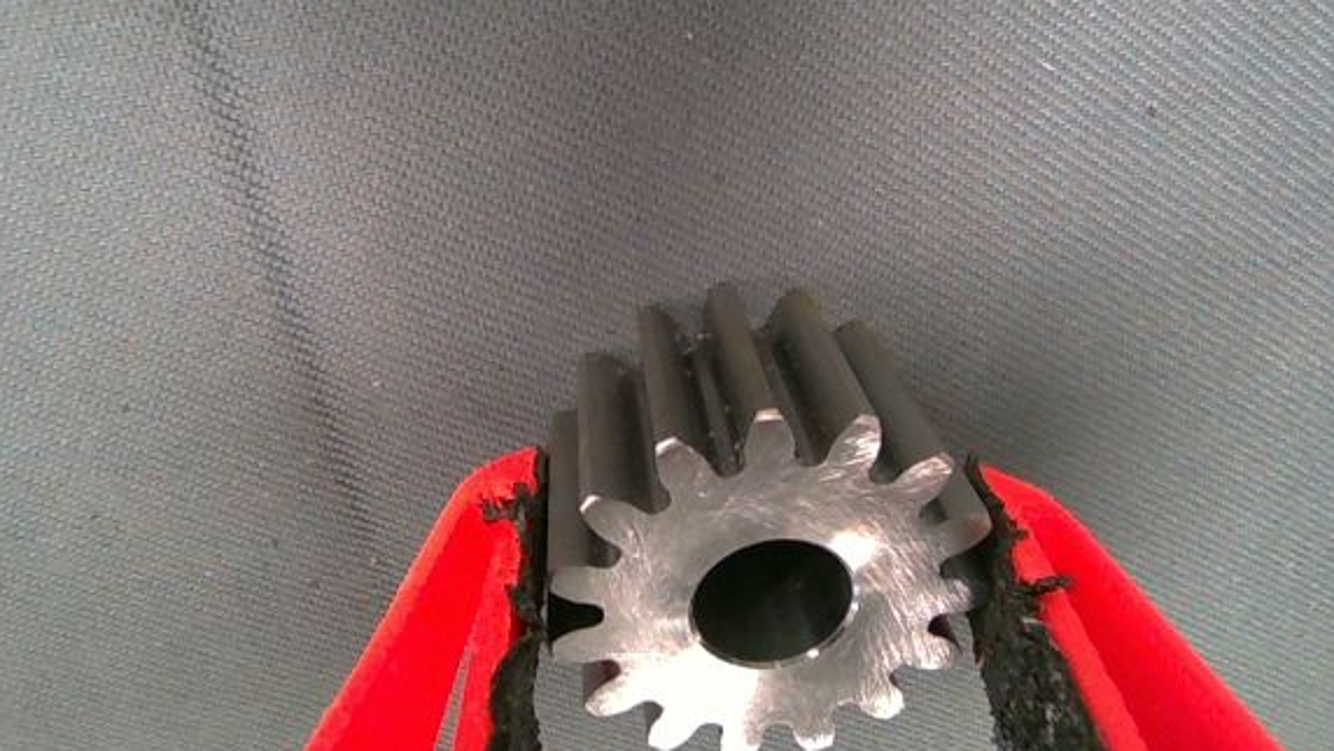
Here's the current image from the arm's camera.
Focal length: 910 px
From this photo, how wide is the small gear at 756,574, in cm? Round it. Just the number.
4
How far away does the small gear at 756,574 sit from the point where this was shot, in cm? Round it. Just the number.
9
